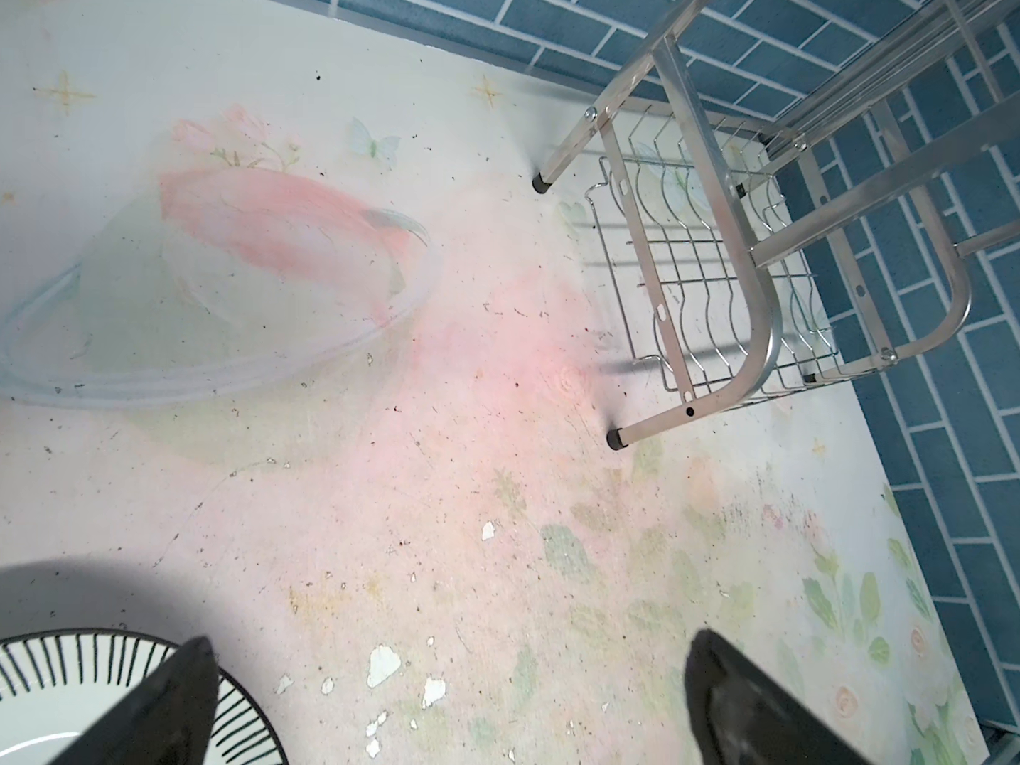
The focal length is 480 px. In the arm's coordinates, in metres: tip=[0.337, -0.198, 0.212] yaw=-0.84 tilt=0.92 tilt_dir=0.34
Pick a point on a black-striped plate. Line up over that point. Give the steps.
Black-striped plate: at (0, 704)
Going straight down, the gripper lands at: (292, 591)
Error right in the image ~ -0.116 m
Error up in the image ~ -0.038 m
Image right, in the arm's axes = (cos(yaw), sin(yaw)) = (cos(-0.84), sin(-0.84)) = (0.667, -0.745)
Image up, in the arm's axes = (-sin(yaw), cos(yaw)) = (0.745, 0.667)
Move = error right * image right + error up * image up = -0.116 * (0.667, -0.745) + (-0.038) * (0.745, 0.667) = (-0.106, 0.061) m
Target = tip + move = (0.337, -0.198) + (-0.106, 0.061) = (0.231, -0.137) m
Length of the move = sqrt((-0.106)**2 + 0.061**2) = 0.122 m
Already lined up (within 0.02 m)? 0.122 >= 0.02, so no
